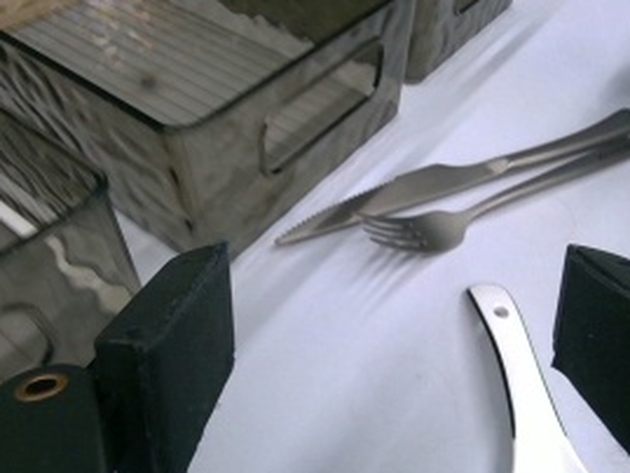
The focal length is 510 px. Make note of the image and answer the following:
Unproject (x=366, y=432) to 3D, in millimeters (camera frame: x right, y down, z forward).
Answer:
(18, 69, 177)

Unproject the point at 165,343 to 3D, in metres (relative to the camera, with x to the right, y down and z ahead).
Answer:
(-0.020, 0.015, 0.071)

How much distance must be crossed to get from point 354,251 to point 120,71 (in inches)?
7.50

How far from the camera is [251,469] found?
170mm

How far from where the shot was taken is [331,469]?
0.169m

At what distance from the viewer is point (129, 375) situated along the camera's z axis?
68 mm

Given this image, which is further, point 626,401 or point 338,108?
point 338,108

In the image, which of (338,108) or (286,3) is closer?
(338,108)

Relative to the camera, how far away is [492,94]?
305 mm

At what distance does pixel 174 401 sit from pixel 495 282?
0.174 m

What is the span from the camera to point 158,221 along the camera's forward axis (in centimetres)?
21.6

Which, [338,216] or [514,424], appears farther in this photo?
[338,216]

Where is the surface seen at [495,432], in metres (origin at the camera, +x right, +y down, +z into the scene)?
(0.065, 0.070, 0.176)

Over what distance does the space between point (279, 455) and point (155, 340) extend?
0.397ft

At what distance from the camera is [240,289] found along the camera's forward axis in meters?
0.215

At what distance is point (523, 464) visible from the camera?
0.169 meters

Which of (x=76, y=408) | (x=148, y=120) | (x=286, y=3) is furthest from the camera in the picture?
(x=286, y=3)

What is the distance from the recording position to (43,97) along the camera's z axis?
0.206 meters

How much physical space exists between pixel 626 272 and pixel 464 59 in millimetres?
279

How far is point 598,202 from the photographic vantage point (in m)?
0.248

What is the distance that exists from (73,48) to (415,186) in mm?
235

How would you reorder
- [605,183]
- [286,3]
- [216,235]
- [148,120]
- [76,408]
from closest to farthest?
[76,408] < [148,120] < [216,235] < [605,183] < [286,3]

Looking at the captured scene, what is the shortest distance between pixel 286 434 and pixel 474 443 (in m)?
0.066
